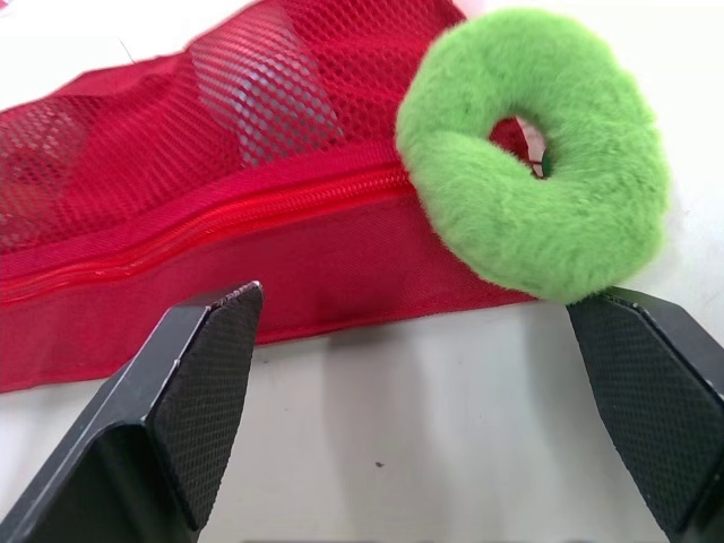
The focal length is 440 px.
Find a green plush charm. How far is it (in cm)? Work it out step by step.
Location: (559, 238)
Endpoints: (424, 206), (646, 103)
Size in pixels = √((646 − 424)² + (206 − 103)²) = 245 px
Real size ≈ 4.8 cm
Depth = focal length × real size / size in pixels = 440 × 4.8 / 245 = 8.6 cm
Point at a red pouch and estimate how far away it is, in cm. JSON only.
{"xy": [232, 161], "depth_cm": 12.6}
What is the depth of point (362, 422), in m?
0.11
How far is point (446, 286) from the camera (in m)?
0.11
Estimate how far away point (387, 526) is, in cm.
9.6
